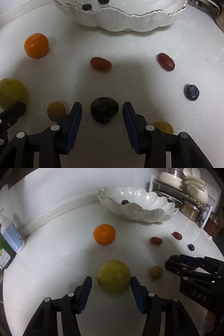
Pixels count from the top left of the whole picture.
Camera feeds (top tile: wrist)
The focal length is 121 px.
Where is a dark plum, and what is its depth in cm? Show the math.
Pixel: (104, 109)
Endpoints: (93, 119), (113, 98)
Size in pixels = sqrt((113 - 93)^2 + (119 - 98)^2) = 29 px
Actual size: about 2.9 cm
Depth = focal length * actual size / size in pixels = 121 * 2.9 / 29 = 12.1 cm
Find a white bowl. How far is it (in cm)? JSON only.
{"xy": [139, 20], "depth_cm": 14.4}
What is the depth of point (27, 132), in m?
0.12
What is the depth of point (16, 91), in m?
0.12
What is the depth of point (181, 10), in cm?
13.6
